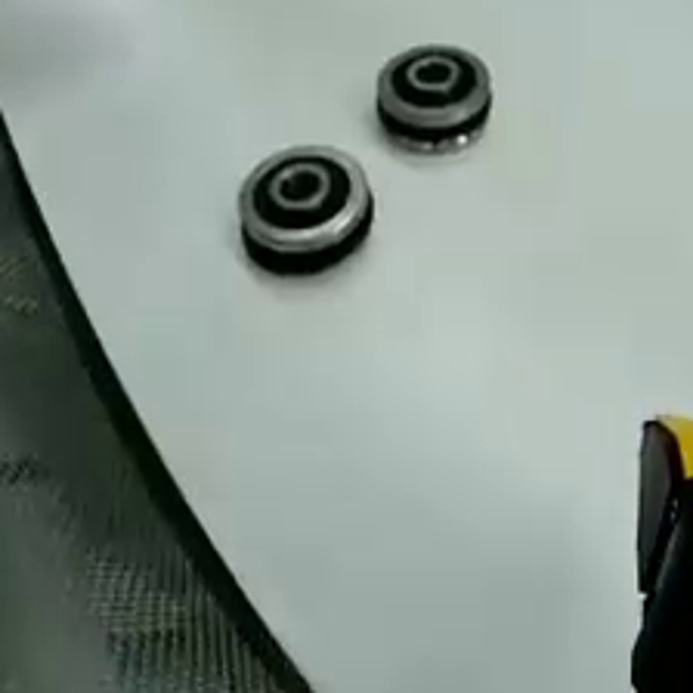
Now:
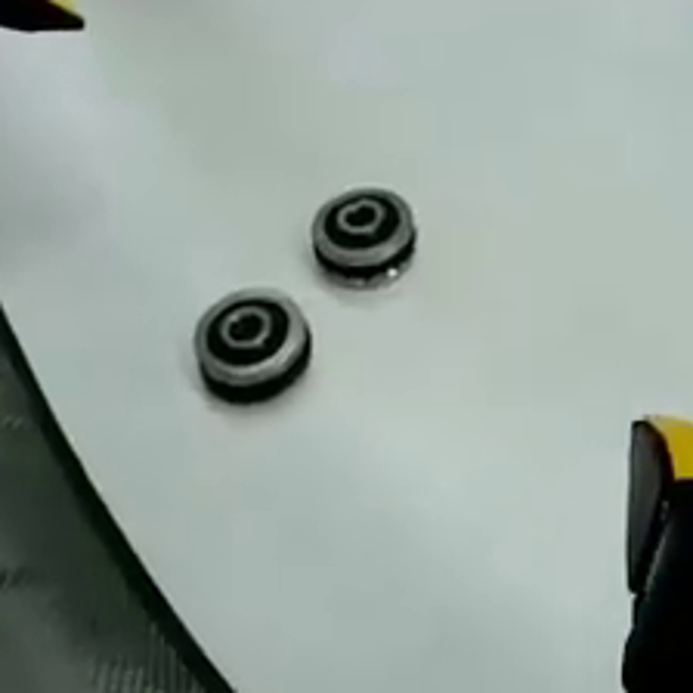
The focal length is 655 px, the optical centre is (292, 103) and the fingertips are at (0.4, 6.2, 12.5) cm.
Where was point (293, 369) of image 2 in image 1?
[352, 236]
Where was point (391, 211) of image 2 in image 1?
[466, 71]
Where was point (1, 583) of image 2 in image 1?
[1, 476]
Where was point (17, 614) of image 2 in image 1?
[18, 515]
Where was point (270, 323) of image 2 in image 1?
[328, 182]
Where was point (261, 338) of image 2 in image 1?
[317, 199]
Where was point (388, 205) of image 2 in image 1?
[463, 64]
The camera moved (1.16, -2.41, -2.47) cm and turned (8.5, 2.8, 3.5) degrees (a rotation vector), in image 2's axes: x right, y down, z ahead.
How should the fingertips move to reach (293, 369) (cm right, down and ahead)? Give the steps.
In image 1: (352, 236)
Lens distortion: significant, but it mostly cancels in the depth
Without the rotation = (352, 236) rotated by (-8.5, -2.8, -3.5) degrees = (333, 337)
Parallax in x = 333 - 293 = 40 px
Pixels from centre = 333 - 292 = 41 px
Depth = (focal length * move right - pixels from centre * move ahead) / parallax = (655 * 1.16 - 41 * (-2.47)) / 40 = (759.8 - (-101.27)) / 40 = 861.07 / 40 = 21.5 cm
Right of the camera ~ 0.0 cm
Down from the camera ~ 9.3 cm
Offset = (right, down, depth) - fingertips = (0.0, 9.3, 21.5) - (0.4, 6.2, 12.5) = (-0.4, 3.1, 9.0) cm
Between the fingers? no
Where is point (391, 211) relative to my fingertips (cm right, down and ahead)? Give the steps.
In image 1: (466, 71)
Lens distortion: small
Without the rotation = (466, 71) rotated by (-8.5, -2.8, -3.5) degrees = (433, 159)
Parallax in y = 159 - 211 = -52 px
Pixels from centre = 159 - 103 = 56 px
Depth = (focal length * move down - pixels from centre * move ahead) / parallax = (655 * (-2.41) - 56 * (-2.47)) / (-52) = (-1578.55 - (-138.32)) / (-52) = -1440.23 / (-52) = 27.7 cm
Right of the camera = (x - centre x) * depth / focal length = (391 - 292) * 27.7 / 655 = 4.2 cm
Down from the camera = (y - centre y) * depth / focal length = (211 - 103) * 27.7 / 655 = 4.6 cm
Offset = (right, down, depth) - fingertips = (4.2, 4.6, 27.7) - (0.4, 6.2, 12.5) = (3.8, -1.6, 15.2) cm
Between the fingers? no
